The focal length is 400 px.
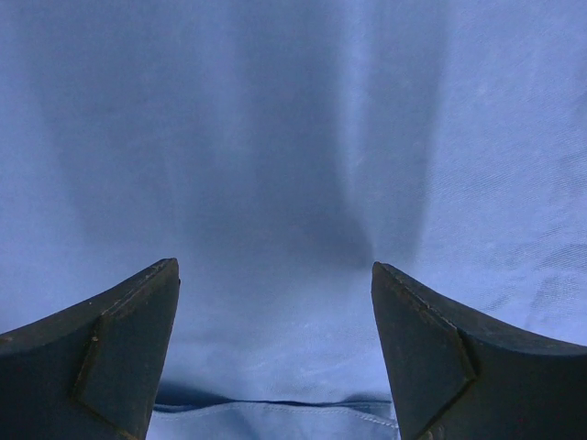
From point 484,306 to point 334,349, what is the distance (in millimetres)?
67

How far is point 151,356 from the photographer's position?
0.12m

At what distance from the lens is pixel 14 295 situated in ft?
0.60

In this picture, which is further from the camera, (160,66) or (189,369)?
(189,369)

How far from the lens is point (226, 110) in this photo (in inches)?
5.31

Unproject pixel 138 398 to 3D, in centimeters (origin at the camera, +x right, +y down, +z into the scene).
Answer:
(-4.3, 4.9, 10.6)

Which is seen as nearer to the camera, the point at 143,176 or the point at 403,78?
the point at 403,78

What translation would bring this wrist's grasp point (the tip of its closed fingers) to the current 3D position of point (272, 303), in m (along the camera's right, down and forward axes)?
(-0.002, 0.018, 0.023)

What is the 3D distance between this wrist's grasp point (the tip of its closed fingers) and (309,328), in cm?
4.3

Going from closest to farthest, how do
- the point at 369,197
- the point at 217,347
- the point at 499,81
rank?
the point at 499,81, the point at 369,197, the point at 217,347

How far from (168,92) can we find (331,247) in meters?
0.08

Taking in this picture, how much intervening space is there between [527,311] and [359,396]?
0.283ft

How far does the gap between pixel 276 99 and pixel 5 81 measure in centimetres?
9.6

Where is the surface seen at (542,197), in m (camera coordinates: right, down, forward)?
(0.087, -0.008, 0.141)

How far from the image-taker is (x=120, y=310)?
0.10 m

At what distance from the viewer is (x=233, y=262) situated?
0.537 feet

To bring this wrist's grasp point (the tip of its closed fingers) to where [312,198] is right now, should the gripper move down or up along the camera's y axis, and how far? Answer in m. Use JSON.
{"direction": "up", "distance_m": 0.027}

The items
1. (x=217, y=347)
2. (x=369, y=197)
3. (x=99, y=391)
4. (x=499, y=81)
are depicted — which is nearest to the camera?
(x=99, y=391)

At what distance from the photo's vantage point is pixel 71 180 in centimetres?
15.1

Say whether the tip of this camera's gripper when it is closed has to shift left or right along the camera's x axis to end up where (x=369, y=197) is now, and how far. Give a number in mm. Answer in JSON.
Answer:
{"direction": "right", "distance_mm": 35}

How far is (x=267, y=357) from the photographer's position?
18.7 cm

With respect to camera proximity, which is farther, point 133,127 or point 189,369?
point 189,369

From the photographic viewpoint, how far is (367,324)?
0.17m

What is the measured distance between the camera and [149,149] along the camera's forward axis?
143 mm

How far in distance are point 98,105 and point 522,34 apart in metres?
0.14

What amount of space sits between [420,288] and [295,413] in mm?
121

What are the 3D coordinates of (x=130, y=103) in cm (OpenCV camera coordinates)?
(-5.7, -4.1, 13.6)
